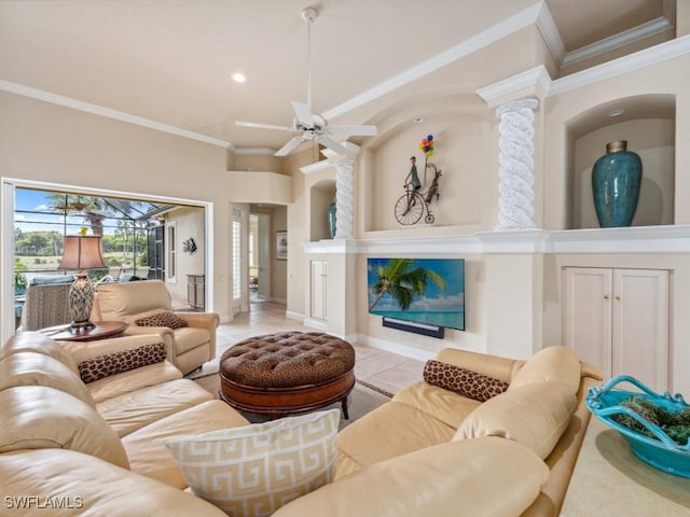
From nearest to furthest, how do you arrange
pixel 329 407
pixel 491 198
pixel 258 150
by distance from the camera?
pixel 329 407 < pixel 491 198 < pixel 258 150

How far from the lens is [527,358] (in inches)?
108

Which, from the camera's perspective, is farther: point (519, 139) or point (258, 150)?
point (258, 150)

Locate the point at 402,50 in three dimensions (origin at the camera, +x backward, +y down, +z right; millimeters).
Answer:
(-3238, -2216, 613)

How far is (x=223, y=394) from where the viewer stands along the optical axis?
215 cm

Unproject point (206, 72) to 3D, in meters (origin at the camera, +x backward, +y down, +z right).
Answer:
(-3.63, -2.21, -1.65)

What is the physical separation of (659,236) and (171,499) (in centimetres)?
330

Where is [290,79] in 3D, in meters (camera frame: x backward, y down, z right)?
(-3.77, -2.22, -0.67)

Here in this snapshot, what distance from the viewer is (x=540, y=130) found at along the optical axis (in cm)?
286

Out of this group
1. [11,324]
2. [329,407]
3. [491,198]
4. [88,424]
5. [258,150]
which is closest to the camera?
[88,424]

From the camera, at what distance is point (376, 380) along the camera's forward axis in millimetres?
3145

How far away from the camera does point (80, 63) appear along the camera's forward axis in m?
3.44

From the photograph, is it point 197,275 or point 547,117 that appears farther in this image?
point 197,275

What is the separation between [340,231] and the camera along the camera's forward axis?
4.48m

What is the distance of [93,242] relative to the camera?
2734 millimetres

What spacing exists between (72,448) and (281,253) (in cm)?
683

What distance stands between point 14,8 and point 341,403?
4436 millimetres

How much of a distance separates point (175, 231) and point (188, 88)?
436 centimetres

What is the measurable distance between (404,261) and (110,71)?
4.19 m

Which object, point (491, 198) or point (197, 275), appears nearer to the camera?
point (491, 198)

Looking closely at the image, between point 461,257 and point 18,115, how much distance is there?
18.9 ft

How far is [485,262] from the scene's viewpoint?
314 centimetres

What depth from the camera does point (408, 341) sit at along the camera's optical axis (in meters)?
3.95
